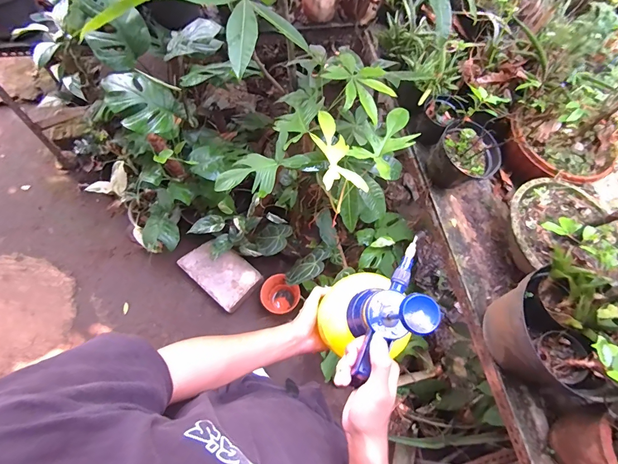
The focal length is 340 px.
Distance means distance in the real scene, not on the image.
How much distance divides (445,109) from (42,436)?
3.650 feet

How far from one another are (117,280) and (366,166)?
4.021 feet

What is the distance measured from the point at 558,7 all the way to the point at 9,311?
2260 millimetres

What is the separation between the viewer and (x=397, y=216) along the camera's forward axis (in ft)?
4.131

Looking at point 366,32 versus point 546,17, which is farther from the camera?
point 366,32

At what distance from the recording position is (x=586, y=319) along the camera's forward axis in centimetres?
66.3

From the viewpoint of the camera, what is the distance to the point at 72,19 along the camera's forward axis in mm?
1004

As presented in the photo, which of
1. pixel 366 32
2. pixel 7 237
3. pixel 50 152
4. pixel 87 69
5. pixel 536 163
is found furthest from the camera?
pixel 50 152

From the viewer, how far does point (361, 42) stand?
1334 mm

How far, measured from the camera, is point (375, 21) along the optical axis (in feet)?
4.286

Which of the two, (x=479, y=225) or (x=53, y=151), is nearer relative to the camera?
(x=479, y=225)

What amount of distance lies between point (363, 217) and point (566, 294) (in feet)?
2.305

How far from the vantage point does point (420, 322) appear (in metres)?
0.281

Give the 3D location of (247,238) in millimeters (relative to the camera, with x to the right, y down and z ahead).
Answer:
(-245, 26, 1362)

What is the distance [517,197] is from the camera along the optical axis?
2.903ft

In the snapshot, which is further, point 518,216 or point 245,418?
point 518,216

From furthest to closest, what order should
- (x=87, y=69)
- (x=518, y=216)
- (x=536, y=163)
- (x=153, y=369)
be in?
(x=87, y=69), (x=536, y=163), (x=518, y=216), (x=153, y=369)

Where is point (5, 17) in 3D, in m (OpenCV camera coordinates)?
(-1.061, -0.749, 1.185)

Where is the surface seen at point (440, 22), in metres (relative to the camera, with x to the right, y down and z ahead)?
(0.246, -0.392, 0.633)

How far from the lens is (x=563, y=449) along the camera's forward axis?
709mm

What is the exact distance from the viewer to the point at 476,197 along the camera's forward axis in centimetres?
101.8

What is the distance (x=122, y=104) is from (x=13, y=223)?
41.27 inches

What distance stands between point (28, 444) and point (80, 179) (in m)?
1.822
